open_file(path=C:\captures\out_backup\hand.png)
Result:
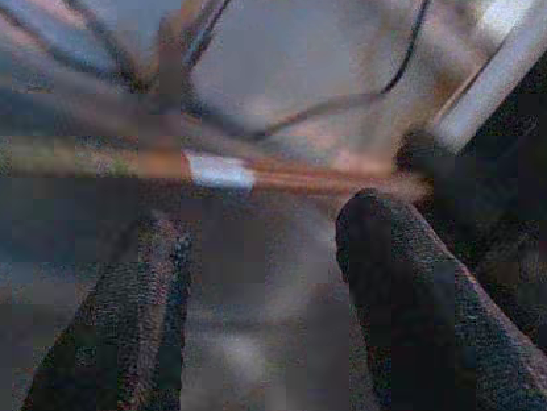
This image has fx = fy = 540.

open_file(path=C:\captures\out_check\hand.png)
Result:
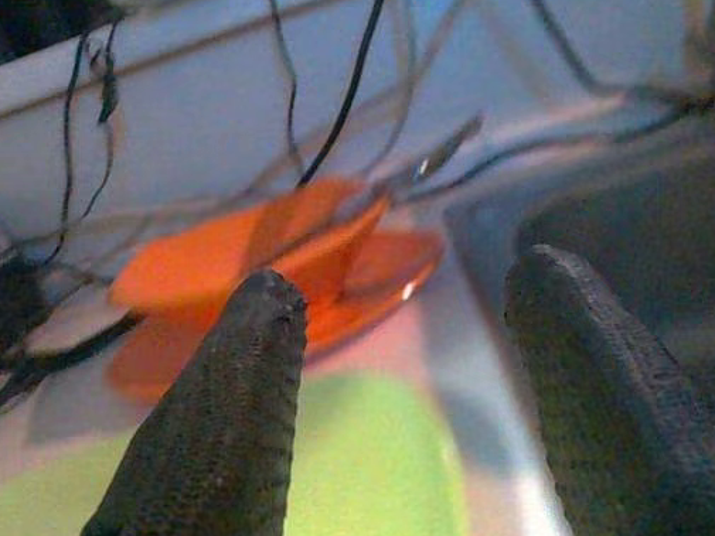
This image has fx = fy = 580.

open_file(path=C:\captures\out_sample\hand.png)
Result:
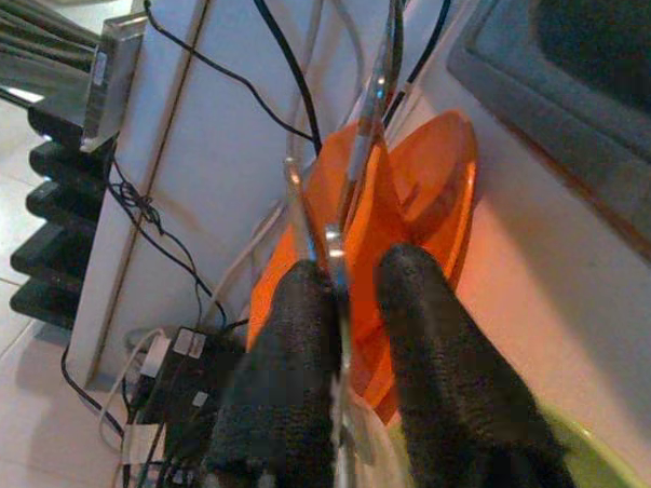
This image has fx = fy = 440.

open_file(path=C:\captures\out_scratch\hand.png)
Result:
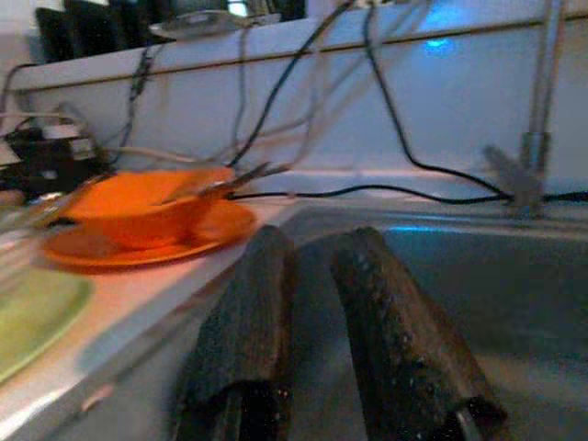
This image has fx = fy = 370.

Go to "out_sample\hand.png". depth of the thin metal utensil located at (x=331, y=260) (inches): 4
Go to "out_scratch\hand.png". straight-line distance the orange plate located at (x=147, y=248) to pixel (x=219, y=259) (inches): 3
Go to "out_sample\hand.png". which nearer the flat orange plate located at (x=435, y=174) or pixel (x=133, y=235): flat orange plate located at (x=435, y=174)
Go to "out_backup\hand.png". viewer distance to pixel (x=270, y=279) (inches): 21
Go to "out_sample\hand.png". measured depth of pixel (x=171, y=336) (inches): 22
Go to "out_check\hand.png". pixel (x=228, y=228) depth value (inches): 17
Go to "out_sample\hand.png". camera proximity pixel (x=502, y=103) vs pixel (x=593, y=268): pixel (x=593, y=268)
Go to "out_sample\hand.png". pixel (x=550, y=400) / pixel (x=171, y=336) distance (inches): 20
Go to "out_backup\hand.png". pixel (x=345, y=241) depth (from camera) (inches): 4
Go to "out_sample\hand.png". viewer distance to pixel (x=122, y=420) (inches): 25
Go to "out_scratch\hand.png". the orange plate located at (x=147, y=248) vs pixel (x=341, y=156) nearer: orange plate located at (x=147, y=248)
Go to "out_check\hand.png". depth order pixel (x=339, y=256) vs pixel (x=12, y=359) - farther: pixel (x=12, y=359)
